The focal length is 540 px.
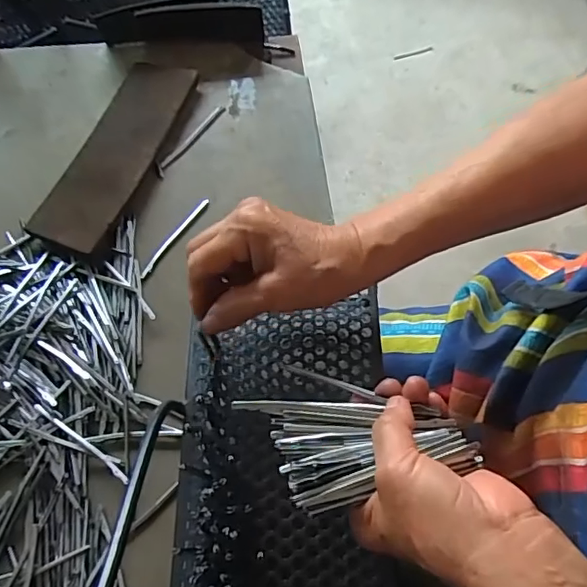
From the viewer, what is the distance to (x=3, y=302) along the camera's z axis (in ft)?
1.658

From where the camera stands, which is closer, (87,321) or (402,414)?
(402,414)

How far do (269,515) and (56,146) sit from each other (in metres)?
0.471

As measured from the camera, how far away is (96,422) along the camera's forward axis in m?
0.470

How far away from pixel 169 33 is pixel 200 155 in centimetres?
17.8

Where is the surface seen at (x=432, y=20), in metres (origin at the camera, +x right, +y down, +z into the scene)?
(0.358, -0.704, 1.391)

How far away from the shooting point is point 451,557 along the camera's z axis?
10.17 inches

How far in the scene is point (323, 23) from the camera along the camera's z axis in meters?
1.405

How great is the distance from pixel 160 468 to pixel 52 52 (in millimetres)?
515

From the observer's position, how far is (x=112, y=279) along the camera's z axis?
20.31 inches

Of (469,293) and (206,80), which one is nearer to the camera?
(469,293)

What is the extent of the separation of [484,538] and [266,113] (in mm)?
489

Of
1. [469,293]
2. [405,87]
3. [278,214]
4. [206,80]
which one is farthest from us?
[405,87]

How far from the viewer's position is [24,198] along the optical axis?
56.8 cm

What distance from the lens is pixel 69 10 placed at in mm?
860

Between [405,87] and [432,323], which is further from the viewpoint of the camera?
[405,87]

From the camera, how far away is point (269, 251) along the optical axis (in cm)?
33.4

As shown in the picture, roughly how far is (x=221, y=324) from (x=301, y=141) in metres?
0.315

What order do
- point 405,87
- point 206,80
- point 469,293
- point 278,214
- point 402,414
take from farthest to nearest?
point 405,87 > point 206,80 > point 469,293 > point 278,214 > point 402,414

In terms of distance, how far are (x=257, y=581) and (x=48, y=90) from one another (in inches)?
22.35

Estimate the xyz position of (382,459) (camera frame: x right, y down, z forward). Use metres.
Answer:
(0.049, 0.090, 0.293)

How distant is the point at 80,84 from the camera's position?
2.056 feet

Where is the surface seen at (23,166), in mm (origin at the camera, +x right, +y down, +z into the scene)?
(-296, -139, 592)
